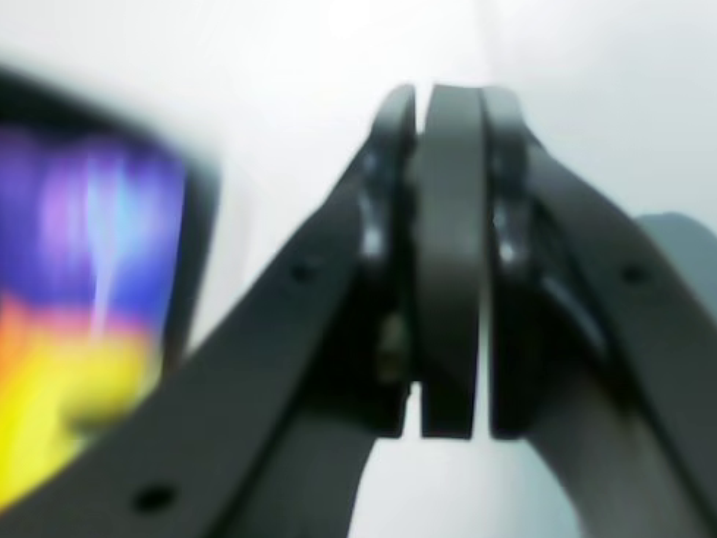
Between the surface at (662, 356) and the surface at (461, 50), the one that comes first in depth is the surface at (662, 356).
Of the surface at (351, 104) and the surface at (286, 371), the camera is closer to the surface at (286, 371).
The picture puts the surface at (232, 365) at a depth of 3.0 in.
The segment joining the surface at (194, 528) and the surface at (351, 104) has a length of 7.5 in.
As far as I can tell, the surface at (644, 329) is 2.9 in from the camera.
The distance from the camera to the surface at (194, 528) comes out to 2.3 in.
